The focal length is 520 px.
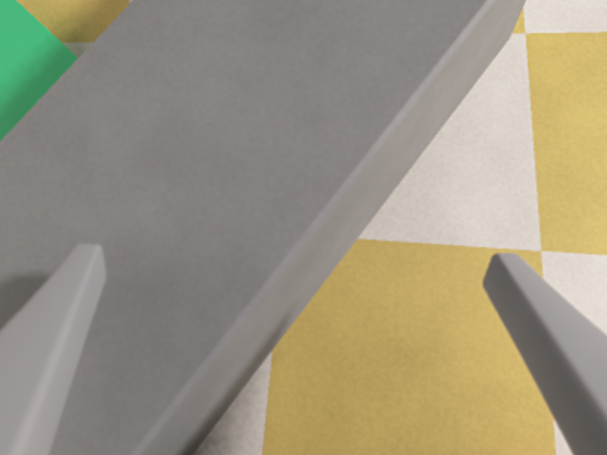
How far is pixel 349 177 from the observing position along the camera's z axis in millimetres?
89

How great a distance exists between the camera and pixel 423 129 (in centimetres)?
11.4

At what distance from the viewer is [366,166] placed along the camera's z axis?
3.58 inches

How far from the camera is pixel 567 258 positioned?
0.124 metres

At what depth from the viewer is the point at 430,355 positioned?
0.121 meters

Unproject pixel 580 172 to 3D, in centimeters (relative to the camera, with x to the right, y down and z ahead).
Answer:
(6.5, -1.3, 12.9)

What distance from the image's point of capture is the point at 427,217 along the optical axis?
12.9 cm

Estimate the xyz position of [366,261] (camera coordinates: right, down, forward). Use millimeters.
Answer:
(15, 8, 128)

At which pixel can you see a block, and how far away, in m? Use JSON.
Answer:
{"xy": [233, 139], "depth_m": 0.093}

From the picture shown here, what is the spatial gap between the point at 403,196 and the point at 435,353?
0.037 m

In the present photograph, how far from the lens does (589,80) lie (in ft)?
0.441

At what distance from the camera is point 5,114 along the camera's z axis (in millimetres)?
139
